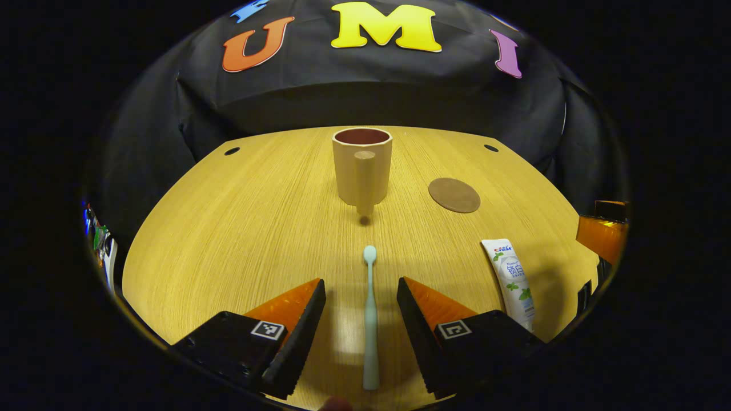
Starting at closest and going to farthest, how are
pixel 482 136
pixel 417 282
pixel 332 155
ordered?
pixel 417 282 < pixel 332 155 < pixel 482 136

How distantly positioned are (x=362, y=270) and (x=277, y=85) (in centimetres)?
61.9

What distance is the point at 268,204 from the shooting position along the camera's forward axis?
0.25 meters

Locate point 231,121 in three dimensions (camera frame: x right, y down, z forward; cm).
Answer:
(-48.2, -36.3, 45.8)

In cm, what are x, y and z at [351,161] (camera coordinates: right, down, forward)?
(-1.4, -6.2, 19.9)

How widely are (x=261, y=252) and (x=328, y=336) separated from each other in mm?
130

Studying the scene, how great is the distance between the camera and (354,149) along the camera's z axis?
188 mm

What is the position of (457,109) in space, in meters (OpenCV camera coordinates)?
(0.320, -0.389, 0.475)

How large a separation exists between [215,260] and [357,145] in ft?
0.78

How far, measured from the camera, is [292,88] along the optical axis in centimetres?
41.2

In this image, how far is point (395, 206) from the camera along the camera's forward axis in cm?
24.6

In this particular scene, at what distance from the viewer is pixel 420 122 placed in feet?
1.72

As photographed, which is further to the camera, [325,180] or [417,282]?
[325,180]

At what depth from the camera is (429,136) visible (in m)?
0.46

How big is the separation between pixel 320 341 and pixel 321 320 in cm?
2.4

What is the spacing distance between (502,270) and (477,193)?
0.16 meters

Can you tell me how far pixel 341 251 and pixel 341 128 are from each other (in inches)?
18.37

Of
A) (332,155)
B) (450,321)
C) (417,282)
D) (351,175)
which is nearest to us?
(450,321)

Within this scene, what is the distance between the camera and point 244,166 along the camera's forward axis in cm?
33.8

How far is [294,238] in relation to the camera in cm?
20.4

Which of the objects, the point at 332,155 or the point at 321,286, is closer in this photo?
the point at 321,286

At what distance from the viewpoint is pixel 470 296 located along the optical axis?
146 mm

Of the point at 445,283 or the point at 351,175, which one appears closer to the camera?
the point at 445,283
